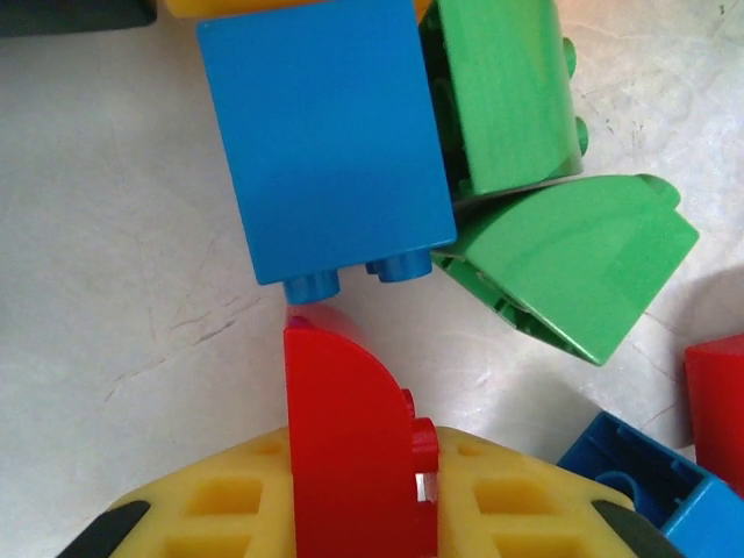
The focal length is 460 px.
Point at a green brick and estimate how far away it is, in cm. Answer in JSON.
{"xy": [572, 258], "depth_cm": 7.4}
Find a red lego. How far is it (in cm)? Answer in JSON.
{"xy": [360, 444], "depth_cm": 7.0}
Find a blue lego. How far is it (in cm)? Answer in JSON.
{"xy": [321, 98], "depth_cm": 6.6}
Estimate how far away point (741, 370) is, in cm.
9.8
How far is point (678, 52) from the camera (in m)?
0.106
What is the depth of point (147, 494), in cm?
6.4
